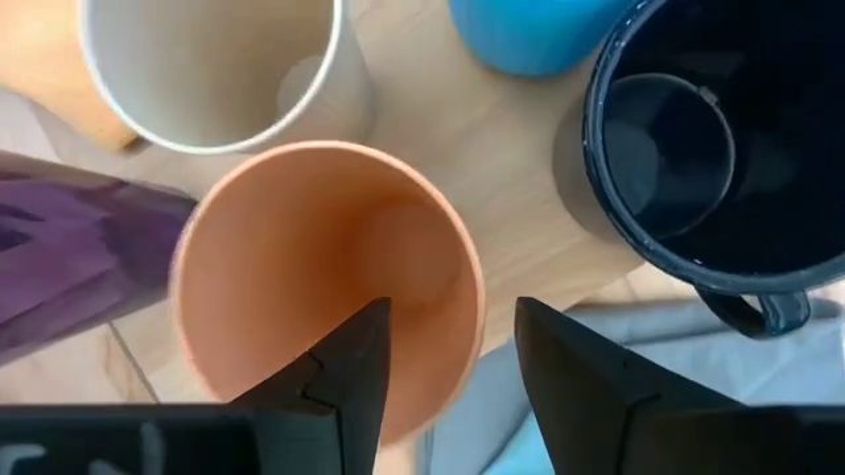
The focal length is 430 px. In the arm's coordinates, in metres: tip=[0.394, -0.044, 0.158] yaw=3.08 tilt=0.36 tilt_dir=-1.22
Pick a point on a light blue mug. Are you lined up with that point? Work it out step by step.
Light blue mug: pixel (532, 37)
Spot straight below the gripper: (460, 312)
Gap right in the picture ≈ 0.023 m
Gap up in the picture ≈ 0.092 m
Picture right, in the arm's axes = (cos(yaw), sin(yaw)) = (cos(3.08), sin(3.08)) = (-0.998, 0.062)
Picture up, in the arm's axes = (-sin(yaw), cos(yaw)) = (-0.062, -0.998)
Move = gap right · picture right + gap up · picture up = 0.023 · (-0.998, 0.062) + 0.092 · (-0.062, -0.998) = (-0.029, -0.090) m
Target = tip + move = (0.394, -0.044) + (-0.029, -0.090) = (0.365, -0.134) m
Length of the move = √((-0.029)² + (-0.090)²) = 0.095 m
Lined up (within 0.02 m)? 0.095 ≥ 0.02, so no
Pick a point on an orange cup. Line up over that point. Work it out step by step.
Orange cup: pixel (324, 231)
Spot straight below the gripper: (460, 312)
Gap right in the picture ≈ -0.057 m
Gap up in the picture ≈ 0.020 m
Picture right, in the arm's axes = (cos(yaw), sin(yaw)) = (cos(3.08), sin(3.08)) = (-0.998, 0.062)
Picture up, in the arm's axes = (-sin(yaw), cos(yaw)) = (-0.062, -0.998)
Move = gap right · picture right + gap up · picture up = -0.057 · (-0.998, 0.062) + 0.020 · (-0.062, -0.998) = (0.056, -0.023) m
Target = tip + move = (0.394, -0.044) + (0.056, -0.023) = (0.450, -0.067) m
Length of the move = √(0.056² + (-0.023)²) = 0.061 m
Lined up already (within 0.02 m)? 0.061 ≥ 0.02, so no
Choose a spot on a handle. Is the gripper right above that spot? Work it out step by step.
Handle: pixel (782, 316)
Spot straight below the gripper: (460, 312)
Gap right in the picture ≈ 0.109 m
Gap up in the picture ≈ -0.008 m
Picture right, in the arm's axes = (cos(yaw), sin(yaw)) = (cos(3.08), sin(3.08)) = (-0.998, 0.062)
Picture up, in the arm's axes = (-sin(yaw), cos(yaw)) = (-0.062, -0.998)
Move = gap right · picture right + gap up · picture up = 0.109 · (-0.998, 0.062) + (-0.008) · (-0.062, -0.998) = (-0.108, 0.015) m
Target = tip + move = (0.394, -0.044) + (-0.108, 0.015) = (0.286, -0.029) m
Length of the move = √((-0.108)² + 0.015²) = 0.109 m
Lined up (within 0.02 m)? 0.109 ≥ 0.02, so no
